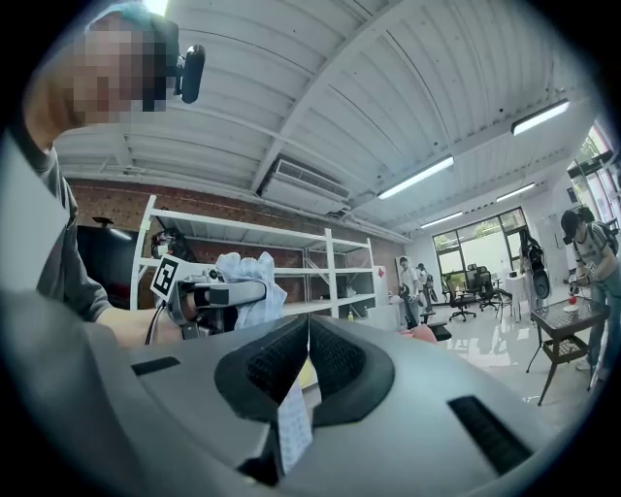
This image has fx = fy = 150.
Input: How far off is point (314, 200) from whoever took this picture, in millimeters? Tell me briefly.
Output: The distance between the lens and point (314, 200) is 2285 mm.
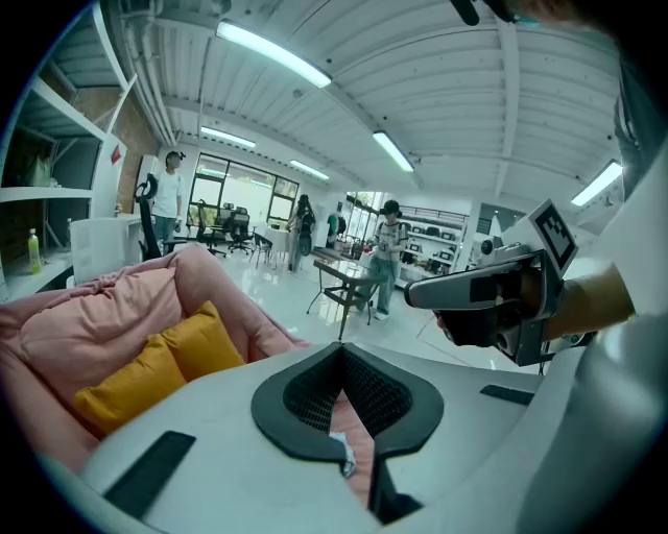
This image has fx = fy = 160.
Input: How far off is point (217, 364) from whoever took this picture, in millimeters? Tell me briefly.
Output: The distance between the lens and point (217, 364) is 239 mm.
